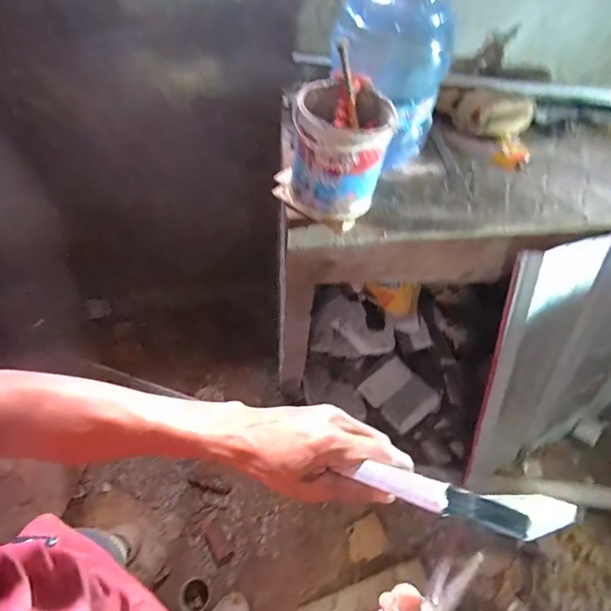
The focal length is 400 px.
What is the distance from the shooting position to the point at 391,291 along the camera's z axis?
1.497 meters

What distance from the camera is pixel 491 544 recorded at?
1287mm

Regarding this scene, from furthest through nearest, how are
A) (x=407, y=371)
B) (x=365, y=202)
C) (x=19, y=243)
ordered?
1. (x=407, y=371)
2. (x=19, y=243)
3. (x=365, y=202)

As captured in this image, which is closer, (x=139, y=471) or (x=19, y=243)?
(x=19, y=243)

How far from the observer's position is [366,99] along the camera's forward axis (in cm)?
74.9

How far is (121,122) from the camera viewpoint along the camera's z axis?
41.81 inches

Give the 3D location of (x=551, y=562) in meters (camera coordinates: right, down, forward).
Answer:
(0.766, 0.802, 1.257)

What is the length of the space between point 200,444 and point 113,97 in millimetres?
1004

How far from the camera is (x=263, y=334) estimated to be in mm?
1561

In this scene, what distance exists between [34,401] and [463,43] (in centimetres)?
119.0

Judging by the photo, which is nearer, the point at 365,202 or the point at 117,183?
the point at 365,202

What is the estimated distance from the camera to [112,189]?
1189 mm

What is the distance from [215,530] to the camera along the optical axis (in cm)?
124.7

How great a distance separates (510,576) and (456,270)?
39.06 inches

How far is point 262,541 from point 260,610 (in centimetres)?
17.2

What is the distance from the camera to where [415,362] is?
1.816 m

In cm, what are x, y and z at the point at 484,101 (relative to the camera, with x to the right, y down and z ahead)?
(44.1, -50.2, 99.1)

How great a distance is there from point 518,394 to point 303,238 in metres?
0.904

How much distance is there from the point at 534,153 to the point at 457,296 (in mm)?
828

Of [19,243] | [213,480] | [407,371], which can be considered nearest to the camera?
[19,243]

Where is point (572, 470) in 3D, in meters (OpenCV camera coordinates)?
(0.947, 0.585, 1.427)

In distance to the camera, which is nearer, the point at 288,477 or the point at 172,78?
the point at 288,477

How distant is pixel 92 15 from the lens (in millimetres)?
989
